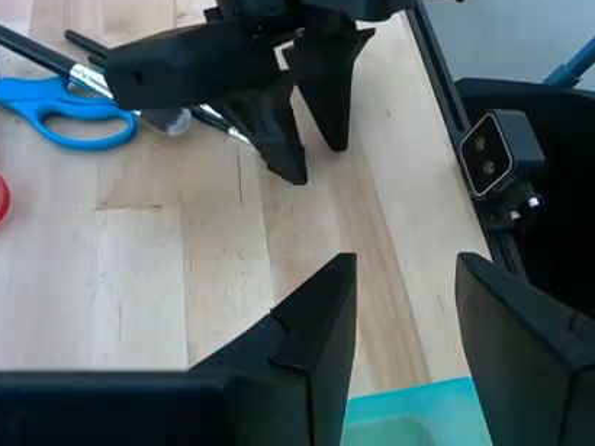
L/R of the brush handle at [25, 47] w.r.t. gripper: left
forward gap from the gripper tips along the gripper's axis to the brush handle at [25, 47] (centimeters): 18.4
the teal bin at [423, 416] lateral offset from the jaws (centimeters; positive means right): +1.8
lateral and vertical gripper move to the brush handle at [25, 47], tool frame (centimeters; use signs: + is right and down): [-20.9, -4.1]
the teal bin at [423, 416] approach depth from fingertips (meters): 0.091
